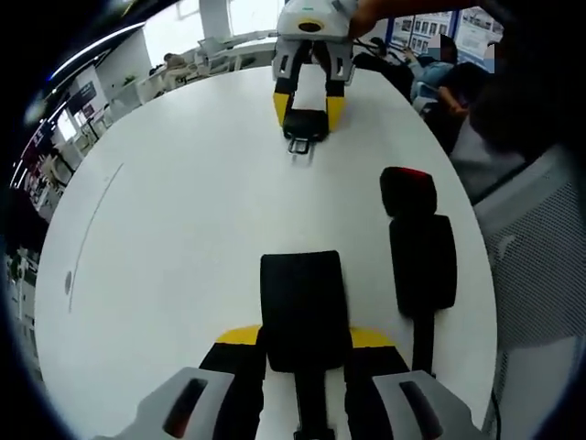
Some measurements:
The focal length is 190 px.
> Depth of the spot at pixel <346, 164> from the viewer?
approximately 204 mm
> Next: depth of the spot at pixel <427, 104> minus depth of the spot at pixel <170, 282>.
approximately 512 mm
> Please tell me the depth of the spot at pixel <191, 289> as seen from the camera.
approximately 144 mm
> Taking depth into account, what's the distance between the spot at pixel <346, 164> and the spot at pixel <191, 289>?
approximately 200 mm
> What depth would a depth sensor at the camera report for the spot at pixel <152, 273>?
approximately 149 mm
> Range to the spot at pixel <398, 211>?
approximately 150 mm
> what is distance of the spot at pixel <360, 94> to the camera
approximately 301 mm
